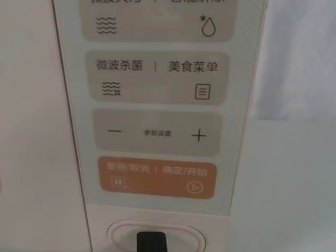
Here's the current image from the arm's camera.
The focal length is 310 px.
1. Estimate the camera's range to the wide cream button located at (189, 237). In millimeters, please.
Its depth is about 174 mm.
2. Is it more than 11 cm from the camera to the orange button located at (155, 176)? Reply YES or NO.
YES
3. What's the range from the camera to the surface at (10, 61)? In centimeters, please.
Close to 12.9 cm.
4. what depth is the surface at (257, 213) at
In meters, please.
0.256 m from the camera.
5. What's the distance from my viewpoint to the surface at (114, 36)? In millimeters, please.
Roughly 120 mm from the viewpoint.
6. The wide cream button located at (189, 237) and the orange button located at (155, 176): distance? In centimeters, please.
Just about 4.8 cm.
